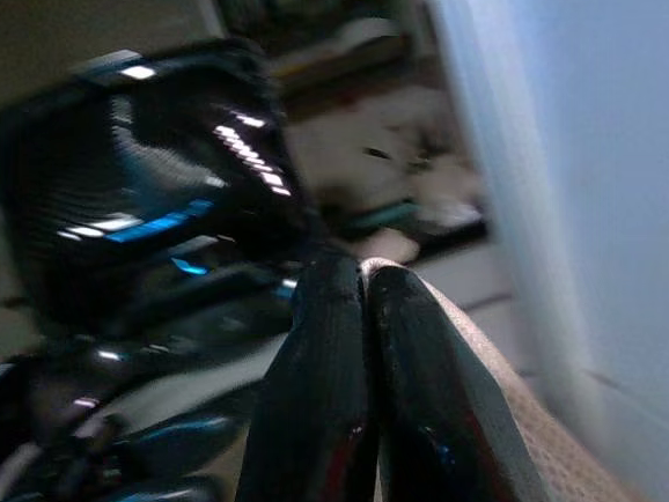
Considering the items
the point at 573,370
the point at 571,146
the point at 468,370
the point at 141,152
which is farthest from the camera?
the point at 141,152

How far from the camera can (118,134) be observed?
0.75m

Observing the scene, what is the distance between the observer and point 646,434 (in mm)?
296

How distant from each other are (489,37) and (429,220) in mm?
885

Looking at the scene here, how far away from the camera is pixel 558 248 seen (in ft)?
1.03

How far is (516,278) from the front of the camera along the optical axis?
35.7 centimetres

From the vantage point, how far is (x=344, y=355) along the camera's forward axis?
64mm

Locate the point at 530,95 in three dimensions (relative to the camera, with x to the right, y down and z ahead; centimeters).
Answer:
(12.2, -9.7, 28.9)

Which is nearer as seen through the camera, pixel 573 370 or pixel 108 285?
pixel 573 370

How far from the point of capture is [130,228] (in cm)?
75.9

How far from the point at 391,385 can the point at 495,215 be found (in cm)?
31.8

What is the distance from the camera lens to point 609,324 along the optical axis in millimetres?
292

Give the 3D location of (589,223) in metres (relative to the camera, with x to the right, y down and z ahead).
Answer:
(0.150, -0.016, 0.276)

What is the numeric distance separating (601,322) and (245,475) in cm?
30.1

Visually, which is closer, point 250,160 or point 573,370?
point 573,370

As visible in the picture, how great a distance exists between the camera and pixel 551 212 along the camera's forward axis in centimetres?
30.7

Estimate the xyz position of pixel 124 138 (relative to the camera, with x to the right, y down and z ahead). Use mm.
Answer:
(-342, -184, 745)

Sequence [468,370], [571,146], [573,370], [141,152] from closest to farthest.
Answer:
[468,370] < [571,146] < [573,370] < [141,152]

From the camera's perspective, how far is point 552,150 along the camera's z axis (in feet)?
0.94

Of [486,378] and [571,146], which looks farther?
[571,146]

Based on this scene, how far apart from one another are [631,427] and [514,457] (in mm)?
314

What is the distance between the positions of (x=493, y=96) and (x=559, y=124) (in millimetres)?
56

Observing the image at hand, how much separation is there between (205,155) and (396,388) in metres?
0.73
